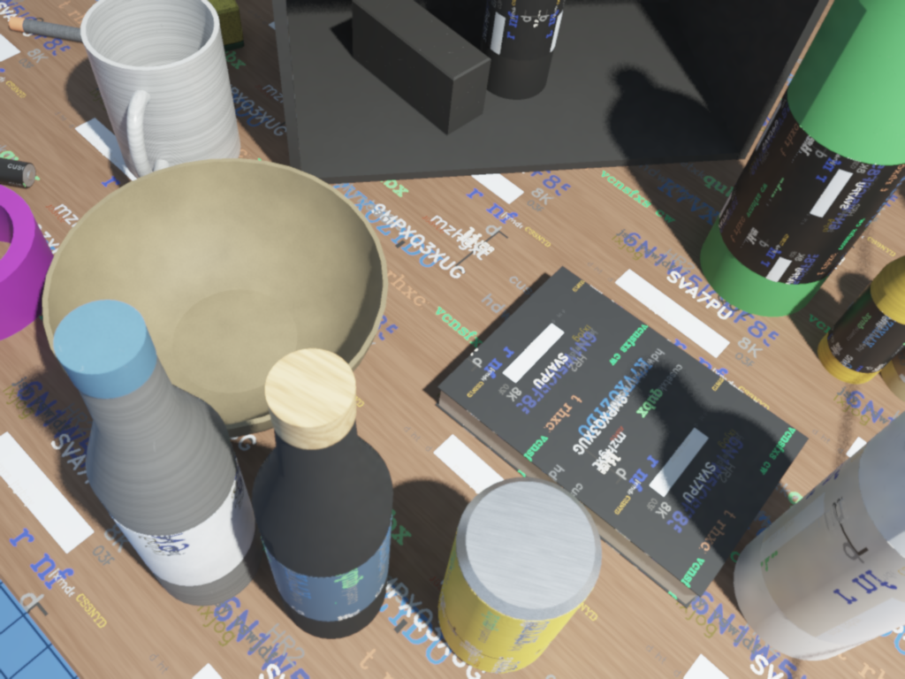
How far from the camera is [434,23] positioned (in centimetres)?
64.7

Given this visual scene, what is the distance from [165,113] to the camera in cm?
55.6

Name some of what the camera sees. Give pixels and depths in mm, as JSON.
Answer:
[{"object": "book", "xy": [624, 430], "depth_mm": 513}]

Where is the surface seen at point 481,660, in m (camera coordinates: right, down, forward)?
(0.015, 0.168, 0.433)

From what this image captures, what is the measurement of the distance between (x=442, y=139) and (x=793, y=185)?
10.74 inches

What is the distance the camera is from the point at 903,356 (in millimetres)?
558

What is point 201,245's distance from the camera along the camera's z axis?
568 mm

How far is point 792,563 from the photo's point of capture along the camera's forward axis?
1.390 ft

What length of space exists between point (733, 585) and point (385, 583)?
208 mm

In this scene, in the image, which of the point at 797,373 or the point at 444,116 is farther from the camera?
the point at 444,116

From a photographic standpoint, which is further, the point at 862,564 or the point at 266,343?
the point at 266,343

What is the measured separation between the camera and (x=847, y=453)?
54.7 centimetres

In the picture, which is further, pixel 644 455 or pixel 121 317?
pixel 644 455

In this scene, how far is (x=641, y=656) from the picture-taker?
465 mm

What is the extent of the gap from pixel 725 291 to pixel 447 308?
202mm

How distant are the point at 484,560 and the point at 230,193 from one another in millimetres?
322

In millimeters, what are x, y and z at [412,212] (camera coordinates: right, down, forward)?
(-30, -96, 626)

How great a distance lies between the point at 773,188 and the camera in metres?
0.520
